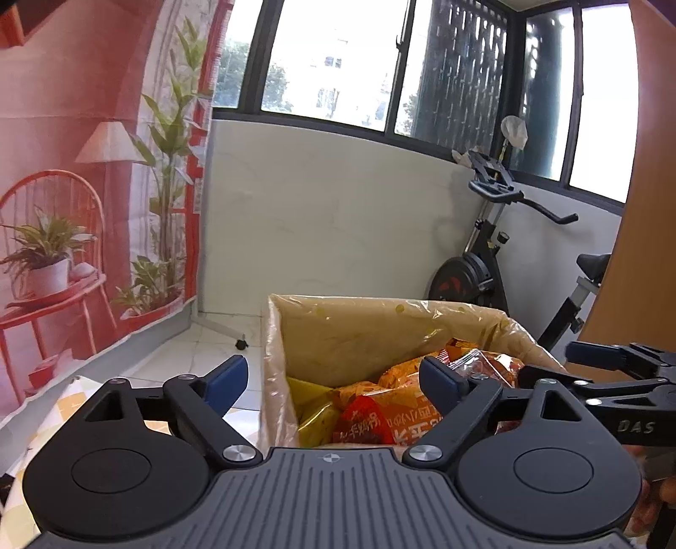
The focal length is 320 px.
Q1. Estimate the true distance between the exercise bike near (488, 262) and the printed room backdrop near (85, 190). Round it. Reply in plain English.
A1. Somewhere around 1.52 meters.

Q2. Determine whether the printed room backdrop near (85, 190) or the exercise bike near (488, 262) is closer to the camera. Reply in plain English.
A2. It looks like the printed room backdrop is nearer.

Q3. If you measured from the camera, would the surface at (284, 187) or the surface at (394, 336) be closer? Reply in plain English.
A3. The surface at (394, 336), by the look of it.

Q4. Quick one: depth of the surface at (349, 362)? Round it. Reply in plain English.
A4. 0.34 meters or so.

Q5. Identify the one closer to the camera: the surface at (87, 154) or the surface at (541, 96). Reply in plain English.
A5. The surface at (87, 154), it seems.

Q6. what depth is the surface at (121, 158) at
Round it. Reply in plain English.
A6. It's about 0.74 meters away.

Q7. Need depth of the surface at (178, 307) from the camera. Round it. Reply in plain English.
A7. 1.18 meters, roughly.

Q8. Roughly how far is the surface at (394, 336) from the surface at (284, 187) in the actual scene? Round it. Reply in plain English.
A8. Approximately 1.24 meters.

